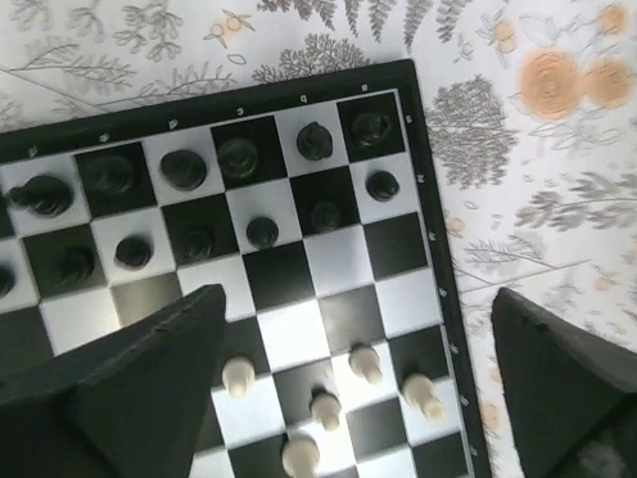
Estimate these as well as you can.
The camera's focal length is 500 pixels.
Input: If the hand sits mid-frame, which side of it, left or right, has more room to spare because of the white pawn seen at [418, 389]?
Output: left
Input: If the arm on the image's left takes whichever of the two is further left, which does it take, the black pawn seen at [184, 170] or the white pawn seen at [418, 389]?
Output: the black pawn
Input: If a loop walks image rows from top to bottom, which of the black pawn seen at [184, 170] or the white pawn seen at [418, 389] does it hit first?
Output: the black pawn
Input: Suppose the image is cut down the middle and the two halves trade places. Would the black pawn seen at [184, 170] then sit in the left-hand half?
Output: no
